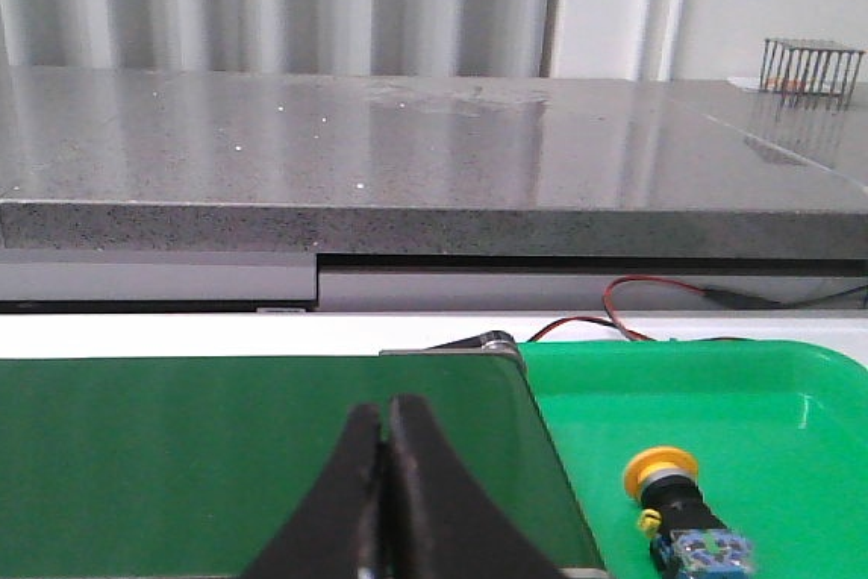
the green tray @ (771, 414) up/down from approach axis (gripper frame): Down 0.191 m.
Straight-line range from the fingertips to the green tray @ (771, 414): 0.440 m.
